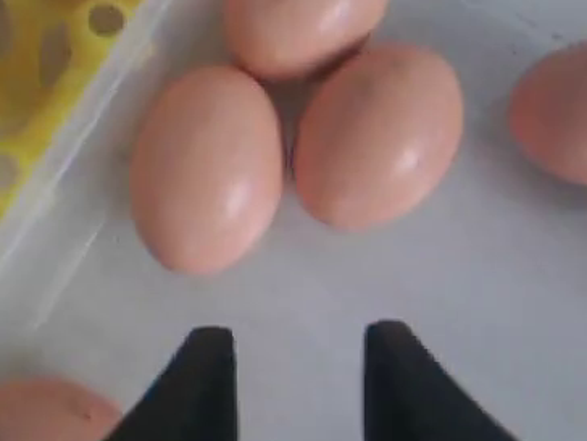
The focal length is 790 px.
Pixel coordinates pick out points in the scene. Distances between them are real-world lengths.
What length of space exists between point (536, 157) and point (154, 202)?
11.1 centimetres

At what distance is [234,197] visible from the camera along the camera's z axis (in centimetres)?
21.1

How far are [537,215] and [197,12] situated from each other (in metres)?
0.125

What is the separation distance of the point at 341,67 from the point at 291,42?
2.1 cm

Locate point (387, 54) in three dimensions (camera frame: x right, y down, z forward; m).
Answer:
(0.027, -0.047, 0.222)

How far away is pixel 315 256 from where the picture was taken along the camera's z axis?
9.80 inches

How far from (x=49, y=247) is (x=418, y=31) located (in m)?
0.137

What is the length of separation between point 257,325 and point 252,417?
0.027 metres

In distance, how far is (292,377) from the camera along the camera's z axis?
24.4 cm

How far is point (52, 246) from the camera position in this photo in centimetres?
24.0

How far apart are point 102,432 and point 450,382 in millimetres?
126

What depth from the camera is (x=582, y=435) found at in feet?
0.812

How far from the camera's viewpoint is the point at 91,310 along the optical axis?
24.3 centimetres

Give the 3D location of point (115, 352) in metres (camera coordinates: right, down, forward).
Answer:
(-0.053, 0.039, 0.241)

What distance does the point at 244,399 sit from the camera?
242 mm

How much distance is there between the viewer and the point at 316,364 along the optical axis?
0.803ft

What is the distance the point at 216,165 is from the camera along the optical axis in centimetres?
20.9

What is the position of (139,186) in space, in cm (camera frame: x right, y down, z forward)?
(-4.0, -0.9, 20.7)
